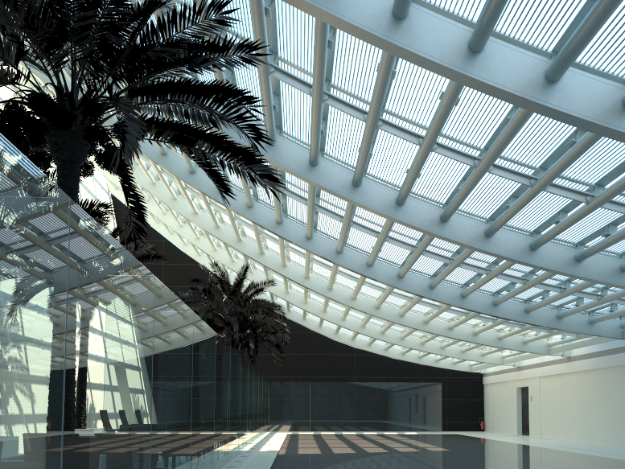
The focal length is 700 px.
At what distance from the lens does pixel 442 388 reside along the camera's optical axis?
124ft

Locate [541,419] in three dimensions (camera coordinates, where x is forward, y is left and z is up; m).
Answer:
(28.56, -9.73, -7.76)

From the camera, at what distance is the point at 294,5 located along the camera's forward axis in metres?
8.79

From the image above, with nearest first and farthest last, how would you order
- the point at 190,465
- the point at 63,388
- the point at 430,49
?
the point at 63,388
the point at 430,49
the point at 190,465

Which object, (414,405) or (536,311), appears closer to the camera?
(536,311)

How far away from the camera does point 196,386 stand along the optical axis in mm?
10717

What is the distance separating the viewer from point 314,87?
11.3 meters

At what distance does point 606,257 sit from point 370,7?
8299 millimetres

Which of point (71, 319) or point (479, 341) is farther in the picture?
point (479, 341)

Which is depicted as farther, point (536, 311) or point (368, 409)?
point (368, 409)

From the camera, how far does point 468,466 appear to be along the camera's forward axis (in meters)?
14.5

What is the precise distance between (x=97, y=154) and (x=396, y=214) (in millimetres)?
6666

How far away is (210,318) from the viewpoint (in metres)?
28.4

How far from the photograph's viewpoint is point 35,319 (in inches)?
168

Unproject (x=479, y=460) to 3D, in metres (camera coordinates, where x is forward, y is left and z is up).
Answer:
(16.35, -4.08, -5.47)

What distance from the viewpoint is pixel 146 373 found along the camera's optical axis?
726 centimetres

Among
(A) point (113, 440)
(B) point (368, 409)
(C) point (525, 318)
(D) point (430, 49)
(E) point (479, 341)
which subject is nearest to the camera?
(A) point (113, 440)

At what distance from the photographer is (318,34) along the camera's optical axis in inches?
384

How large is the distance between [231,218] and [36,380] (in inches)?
764

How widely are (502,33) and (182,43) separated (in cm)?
369

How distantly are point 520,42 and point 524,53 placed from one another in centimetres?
19

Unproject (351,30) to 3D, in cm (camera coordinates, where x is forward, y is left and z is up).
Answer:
(866, -47, 233)

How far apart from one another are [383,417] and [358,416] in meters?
1.33
